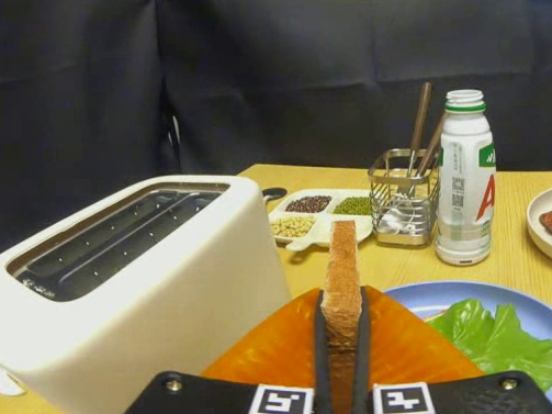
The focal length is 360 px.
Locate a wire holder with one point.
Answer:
(402, 208)

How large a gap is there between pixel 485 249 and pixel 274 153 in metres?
0.58

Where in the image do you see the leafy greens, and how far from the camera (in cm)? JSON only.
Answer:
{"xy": [496, 339], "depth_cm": 22.0}

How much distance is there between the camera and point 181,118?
956 mm

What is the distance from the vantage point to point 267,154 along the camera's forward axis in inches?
33.62

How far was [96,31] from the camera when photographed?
712 mm

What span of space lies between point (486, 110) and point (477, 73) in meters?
0.08

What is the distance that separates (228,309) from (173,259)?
5.7 cm

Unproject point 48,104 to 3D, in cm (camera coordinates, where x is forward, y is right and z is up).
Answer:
(68.3, -54.3, 23.2)

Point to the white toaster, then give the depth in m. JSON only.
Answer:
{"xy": [127, 282], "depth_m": 0.147}

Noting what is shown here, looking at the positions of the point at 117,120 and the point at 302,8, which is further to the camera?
the point at 117,120

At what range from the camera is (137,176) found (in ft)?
3.09

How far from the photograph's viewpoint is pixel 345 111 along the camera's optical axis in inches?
27.52

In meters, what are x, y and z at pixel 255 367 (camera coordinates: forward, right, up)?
(0.095, -0.008, -0.053)

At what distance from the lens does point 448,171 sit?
325mm

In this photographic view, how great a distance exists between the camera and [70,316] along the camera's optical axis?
12.4 centimetres

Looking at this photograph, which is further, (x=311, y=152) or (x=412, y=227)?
(x=311, y=152)

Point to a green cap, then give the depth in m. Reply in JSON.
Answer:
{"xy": [464, 107], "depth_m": 0.289}

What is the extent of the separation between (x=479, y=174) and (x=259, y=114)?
0.60 meters

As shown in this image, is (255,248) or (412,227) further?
(412,227)

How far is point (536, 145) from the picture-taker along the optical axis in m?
0.53
